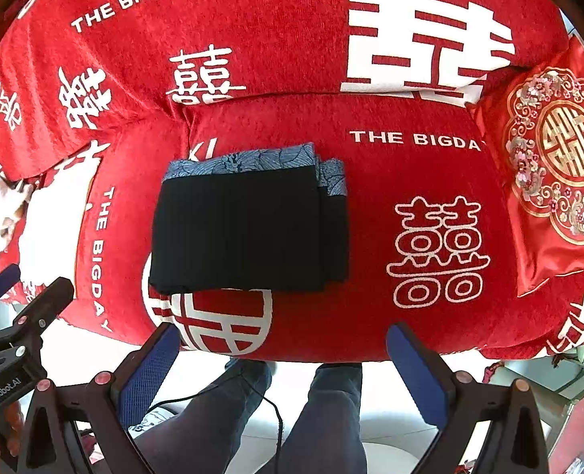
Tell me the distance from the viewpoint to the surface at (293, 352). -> 0.347 m
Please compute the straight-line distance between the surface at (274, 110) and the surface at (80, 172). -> 0.545 m
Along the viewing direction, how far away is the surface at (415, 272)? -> 0.321 m
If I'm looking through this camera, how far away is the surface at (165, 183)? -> 0.344 m
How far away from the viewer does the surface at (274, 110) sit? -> 0.431 m
